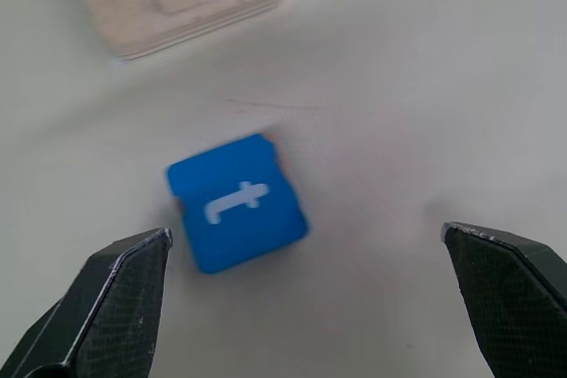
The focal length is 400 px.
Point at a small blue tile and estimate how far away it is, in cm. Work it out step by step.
Position in the image: (243, 212)
Endpoints: (214, 149), (257, 256)
Span in the image = √((257 − 214)² + (256 − 149)²) = 115 px
True span ≈ 3.2 cm
Distance = focal length × true span / span in the image = 400 × 3.2 / 115 = 11.1 cm
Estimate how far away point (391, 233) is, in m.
0.108
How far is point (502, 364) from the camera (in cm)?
7.6
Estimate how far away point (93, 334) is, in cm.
6.1
